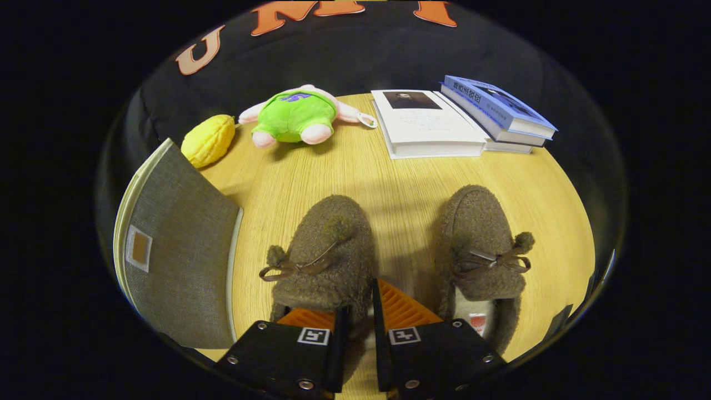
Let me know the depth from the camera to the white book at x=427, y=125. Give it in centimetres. 26.3 cm
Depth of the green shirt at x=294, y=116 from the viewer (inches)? 9.3 in
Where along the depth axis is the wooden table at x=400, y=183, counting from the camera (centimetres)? 24.4 cm
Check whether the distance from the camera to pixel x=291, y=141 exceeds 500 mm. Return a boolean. False
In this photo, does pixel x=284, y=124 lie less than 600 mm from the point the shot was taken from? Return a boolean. True
